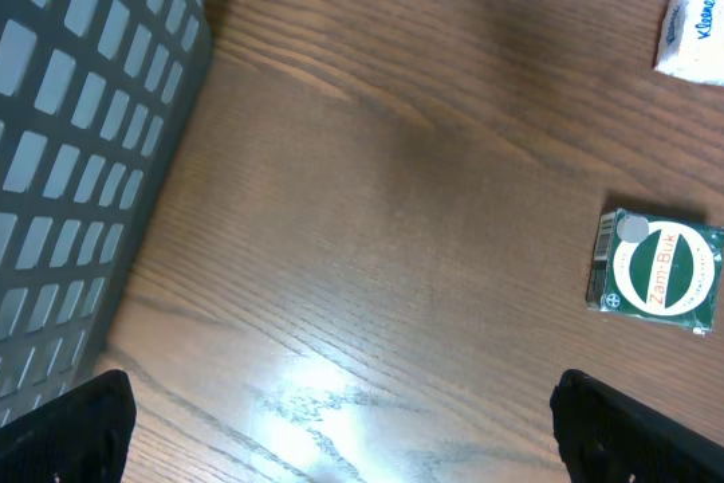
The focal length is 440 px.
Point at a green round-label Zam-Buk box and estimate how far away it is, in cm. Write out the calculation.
Pixel: (658, 254)
Opposite edges: (648, 319), (665, 218)
Apparent size = √((665 − 648)² + (319 − 218)²) = 102 px
Physical size ≈ 6.1 cm
Distance = focal length × physical size / apparent size = 440 × 6.1 / 102 = 26.3 cm
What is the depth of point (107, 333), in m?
0.322
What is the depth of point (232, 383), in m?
0.310
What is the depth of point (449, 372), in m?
0.292
